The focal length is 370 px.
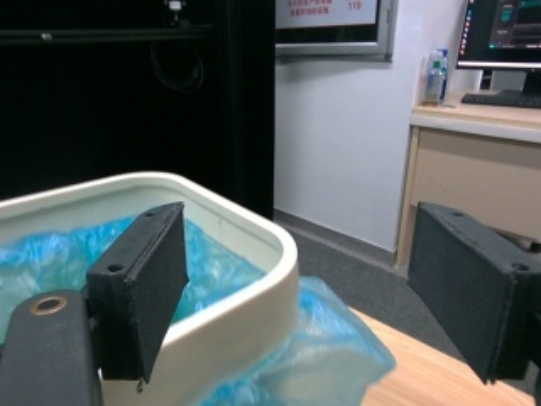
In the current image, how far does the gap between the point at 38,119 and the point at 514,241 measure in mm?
2110

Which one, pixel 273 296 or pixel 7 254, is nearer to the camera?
pixel 273 296

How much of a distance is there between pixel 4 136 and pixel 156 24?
2.212 ft

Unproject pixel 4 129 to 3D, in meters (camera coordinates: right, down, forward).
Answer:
(-0.839, -0.232, 1.140)

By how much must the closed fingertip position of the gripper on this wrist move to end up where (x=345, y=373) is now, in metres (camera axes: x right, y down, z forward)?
(0.025, 0.067, 0.050)

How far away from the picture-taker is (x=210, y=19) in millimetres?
1511

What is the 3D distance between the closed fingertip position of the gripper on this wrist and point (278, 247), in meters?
0.071

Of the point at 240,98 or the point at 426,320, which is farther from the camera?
the point at 240,98

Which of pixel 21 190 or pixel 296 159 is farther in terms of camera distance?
pixel 296 159

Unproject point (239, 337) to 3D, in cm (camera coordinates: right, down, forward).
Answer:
(-1.2, 5.0, 13.5)

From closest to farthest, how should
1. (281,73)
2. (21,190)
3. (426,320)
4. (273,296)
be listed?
(273,296), (21,190), (426,320), (281,73)

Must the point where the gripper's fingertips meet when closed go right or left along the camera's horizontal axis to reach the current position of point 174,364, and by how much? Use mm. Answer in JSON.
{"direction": "left", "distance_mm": 37}

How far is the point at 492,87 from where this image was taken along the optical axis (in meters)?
1.942

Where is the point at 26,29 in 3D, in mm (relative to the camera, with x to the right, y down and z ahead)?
(-739, -525, 1095)

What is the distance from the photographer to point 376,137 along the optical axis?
5.109 feet

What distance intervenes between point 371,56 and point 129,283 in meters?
1.567

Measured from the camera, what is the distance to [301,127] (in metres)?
1.811

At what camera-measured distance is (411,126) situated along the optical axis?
1451 millimetres

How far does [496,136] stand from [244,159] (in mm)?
1019

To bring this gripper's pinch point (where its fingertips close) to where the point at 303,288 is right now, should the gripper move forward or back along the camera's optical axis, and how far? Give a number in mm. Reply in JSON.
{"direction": "forward", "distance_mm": 75}

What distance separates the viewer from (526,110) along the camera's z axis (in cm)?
133.2

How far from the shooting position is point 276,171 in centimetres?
203.1

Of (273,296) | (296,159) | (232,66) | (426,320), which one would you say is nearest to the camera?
(273,296)

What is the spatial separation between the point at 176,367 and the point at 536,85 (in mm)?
1888

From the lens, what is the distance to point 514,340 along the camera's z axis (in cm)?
7.1

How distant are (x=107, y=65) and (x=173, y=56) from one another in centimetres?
28.7

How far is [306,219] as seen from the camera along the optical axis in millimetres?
2001
